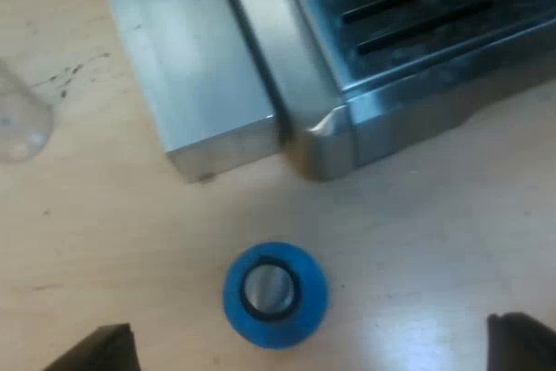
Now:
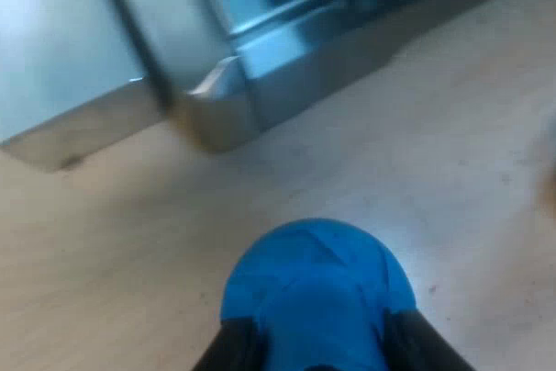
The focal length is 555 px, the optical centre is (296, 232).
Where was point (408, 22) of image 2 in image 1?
[482, 92]
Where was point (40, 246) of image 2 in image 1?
[174, 239]
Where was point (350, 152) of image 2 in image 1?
[426, 194]
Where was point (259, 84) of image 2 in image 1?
[360, 128]
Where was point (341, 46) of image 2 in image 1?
[426, 106]
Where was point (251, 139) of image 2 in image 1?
[346, 174]
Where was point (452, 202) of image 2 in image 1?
[511, 244]
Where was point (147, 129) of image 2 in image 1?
[266, 159]
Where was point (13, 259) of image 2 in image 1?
[153, 246]
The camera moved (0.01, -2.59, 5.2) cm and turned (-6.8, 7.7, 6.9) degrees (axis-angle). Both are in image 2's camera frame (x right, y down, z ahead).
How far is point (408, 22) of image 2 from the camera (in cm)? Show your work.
Same point in image 1: (482, 92)
Lens distortion: small
Without the rotation = (482, 92) rotated by (6.8, -7.7, -6.9) degrees = (386, 8)
Shift in x = 386 - 408 = -22 px
Pixels from centre = 386 - 296 = 90 px
Depth = (focal length * move right - pixels from centre * move ahead) / shift = (555 * 0.01 - 90 * 5.2) / (-22) = (5.55 - 468) / (-22) = -462.45 / (-22) = 21.0 cm
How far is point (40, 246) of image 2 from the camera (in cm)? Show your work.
Same point in image 1: (174, 239)
Lens distortion: small
Without the rotation = (174, 239) rotated by (6.8, -7.7, -6.9) degrees = (90, 192)
Shift in y = 192 - 246 = -54 px
Pixels from centre = 192 - 232 = -40 px
Depth = (focal length * move down - pixels from centre * move ahead) / shift = (555 * (-2.59) - (-40) * 5.2) / (-54) = (-1437.45 - (-208)) / (-54) = -1229.45 / (-54) = 22.8 cm
